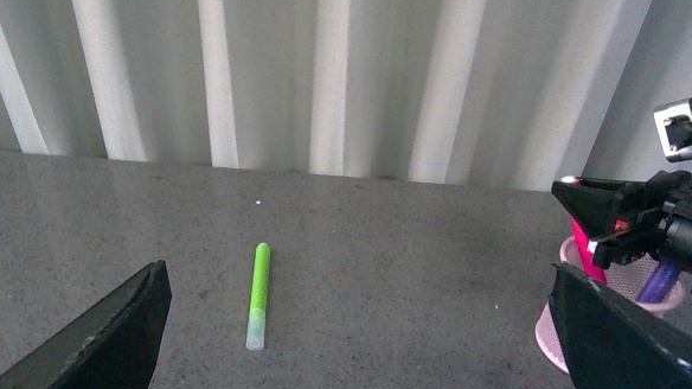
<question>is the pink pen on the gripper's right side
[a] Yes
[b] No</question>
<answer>[a]</answer>
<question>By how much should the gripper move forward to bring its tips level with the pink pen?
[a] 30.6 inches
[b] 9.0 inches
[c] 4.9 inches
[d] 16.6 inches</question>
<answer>[b]</answer>
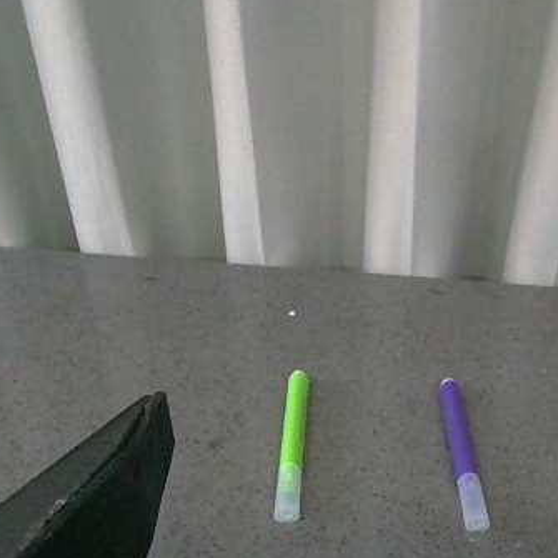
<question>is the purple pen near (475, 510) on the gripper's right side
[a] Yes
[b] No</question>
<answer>[a]</answer>
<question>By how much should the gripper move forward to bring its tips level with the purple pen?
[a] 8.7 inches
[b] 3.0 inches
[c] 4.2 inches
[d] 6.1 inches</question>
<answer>[a]</answer>
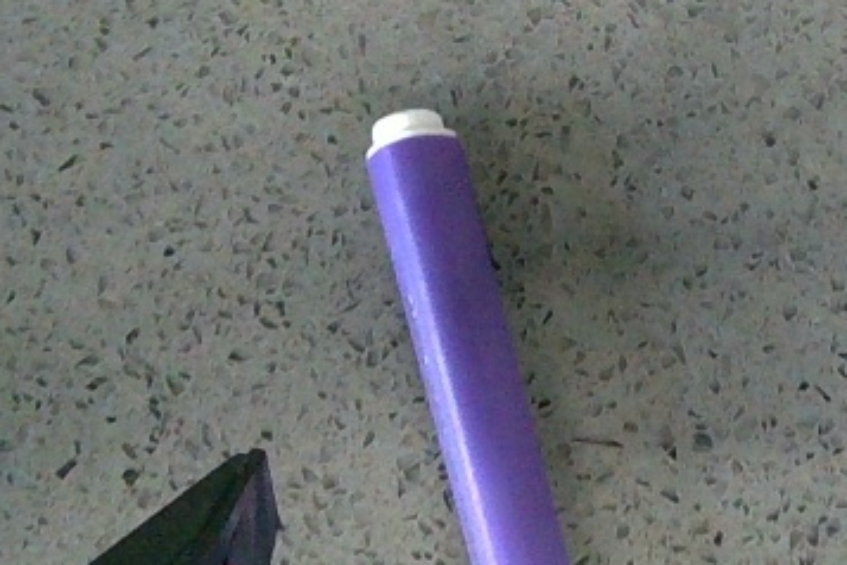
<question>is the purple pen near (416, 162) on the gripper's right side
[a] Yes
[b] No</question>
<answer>[b]</answer>
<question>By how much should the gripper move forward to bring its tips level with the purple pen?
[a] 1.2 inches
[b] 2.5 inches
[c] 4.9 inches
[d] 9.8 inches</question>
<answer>[b]</answer>
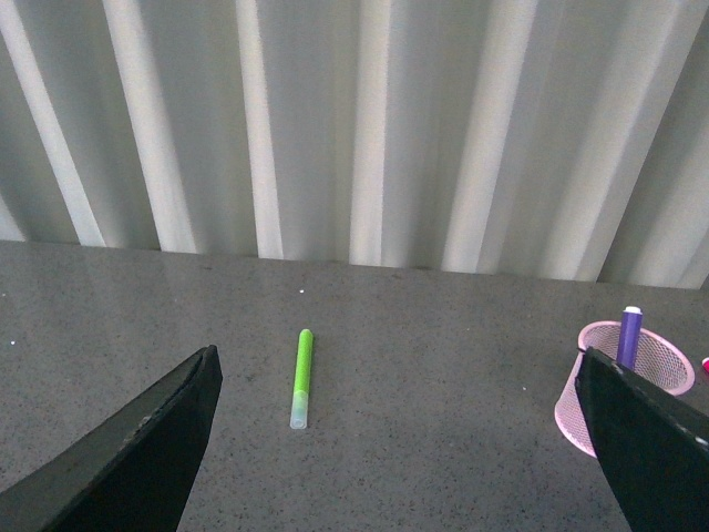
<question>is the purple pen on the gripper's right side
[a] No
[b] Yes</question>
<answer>[b]</answer>
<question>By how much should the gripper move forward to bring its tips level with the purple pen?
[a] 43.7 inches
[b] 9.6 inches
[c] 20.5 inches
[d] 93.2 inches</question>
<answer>[b]</answer>
